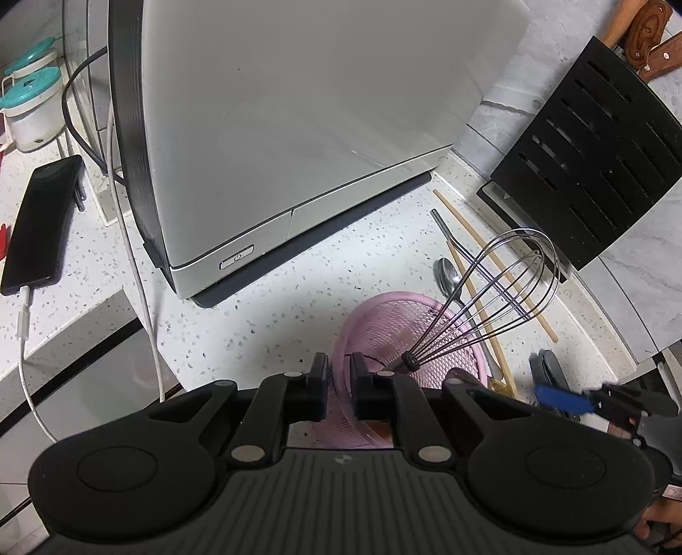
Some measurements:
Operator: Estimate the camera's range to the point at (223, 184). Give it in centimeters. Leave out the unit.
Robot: 15.1
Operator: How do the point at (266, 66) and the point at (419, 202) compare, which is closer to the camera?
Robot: point at (266, 66)
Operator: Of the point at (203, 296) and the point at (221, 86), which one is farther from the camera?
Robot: point at (203, 296)
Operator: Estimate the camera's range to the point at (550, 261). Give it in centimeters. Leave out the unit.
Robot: 33.4
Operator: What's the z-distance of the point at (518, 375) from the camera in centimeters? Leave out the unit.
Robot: 29.3
